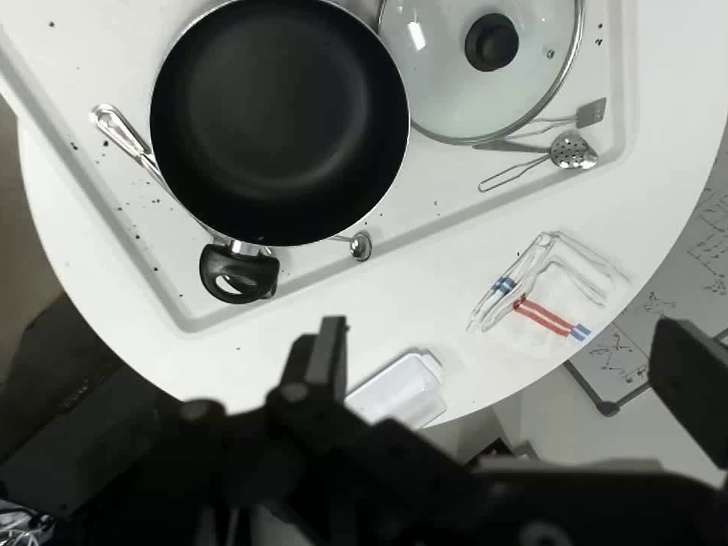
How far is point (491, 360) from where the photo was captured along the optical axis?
916mm

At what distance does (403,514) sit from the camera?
0.082 metres

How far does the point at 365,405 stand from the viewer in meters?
0.899

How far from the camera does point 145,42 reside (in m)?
0.561

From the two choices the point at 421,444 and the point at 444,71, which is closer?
the point at 421,444

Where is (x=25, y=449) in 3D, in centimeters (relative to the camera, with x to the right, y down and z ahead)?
(-73.4, 38.4, 125.0)

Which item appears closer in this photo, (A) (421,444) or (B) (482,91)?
(A) (421,444)

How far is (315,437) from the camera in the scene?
0.102m

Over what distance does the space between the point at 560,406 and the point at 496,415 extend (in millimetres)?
191

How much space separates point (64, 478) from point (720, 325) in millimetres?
1574

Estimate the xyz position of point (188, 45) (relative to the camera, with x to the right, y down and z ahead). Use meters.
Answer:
(-0.162, -0.212, 0.528)

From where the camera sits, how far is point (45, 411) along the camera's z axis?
1257 mm

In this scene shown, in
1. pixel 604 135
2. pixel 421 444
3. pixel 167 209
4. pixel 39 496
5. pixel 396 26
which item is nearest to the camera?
pixel 421 444

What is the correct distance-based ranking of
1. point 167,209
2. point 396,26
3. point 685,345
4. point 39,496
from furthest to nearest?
point 39,496
point 167,209
point 396,26
point 685,345

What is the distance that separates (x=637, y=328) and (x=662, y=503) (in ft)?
4.829

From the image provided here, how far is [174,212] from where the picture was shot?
65.9cm

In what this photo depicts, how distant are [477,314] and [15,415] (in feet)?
3.668

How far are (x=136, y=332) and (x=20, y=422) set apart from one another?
0.783 meters

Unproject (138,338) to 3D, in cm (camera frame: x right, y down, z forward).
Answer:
(-29.1, 8.5, 73.8)

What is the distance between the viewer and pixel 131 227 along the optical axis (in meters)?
0.657

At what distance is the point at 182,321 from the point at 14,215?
870 mm

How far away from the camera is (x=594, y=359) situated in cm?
142.5

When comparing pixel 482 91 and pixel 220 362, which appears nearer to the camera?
pixel 482 91
